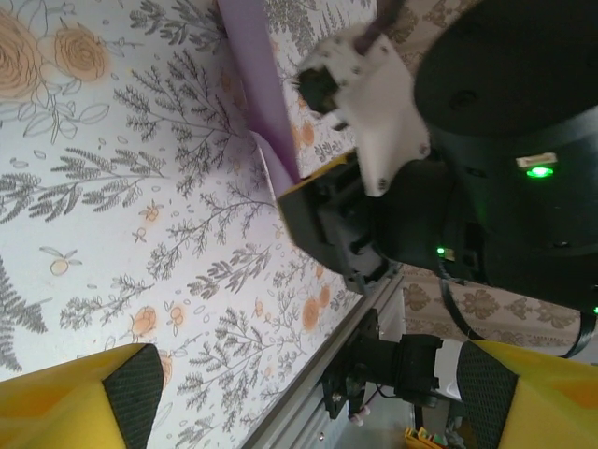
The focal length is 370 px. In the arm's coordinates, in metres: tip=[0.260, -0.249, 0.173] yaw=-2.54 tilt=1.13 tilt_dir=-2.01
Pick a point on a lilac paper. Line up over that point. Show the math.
Lilac paper: at (244, 16)
Going straight down, the gripper lands at: (13, 305)
Error right in the image ≈ 0.140 m
Error up in the image ≈ 0.202 m
Image right, in the arm's axes = (cos(yaw), sin(yaw)) = (cos(-2.54), sin(-2.54)) = (-0.824, -0.566)
Image up, in the arm's axes = (-sin(yaw), cos(yaw)) = (0.566, -0.824)
Move = error right × image right + error up × image up = 0.140 × (-0.824, -0.566) + 0.202 × (0.566, -0.824) = (-0.001, -0.246) m
Goal = tip + move = (0.260, -0.249) + (-0.001, -0.246) = (0.259, -0.495) m
Distance to move = √((-0.001)² + (-0.246)²) = 0.246 m
Lined up already (within 0.02 m)? 0.246 ≥ 0.02, so no
